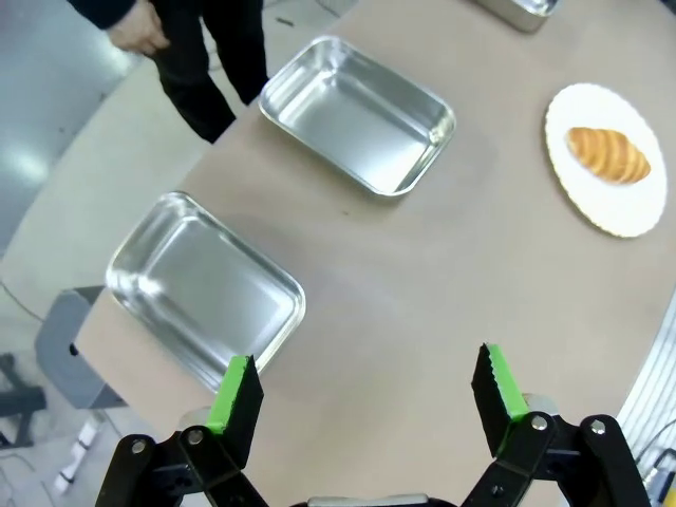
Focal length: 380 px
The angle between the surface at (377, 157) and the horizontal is 3°.
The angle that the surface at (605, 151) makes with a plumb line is 68°.
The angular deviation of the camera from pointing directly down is 10°.
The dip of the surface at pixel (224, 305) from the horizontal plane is 2°.
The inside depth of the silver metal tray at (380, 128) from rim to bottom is 5 cm.
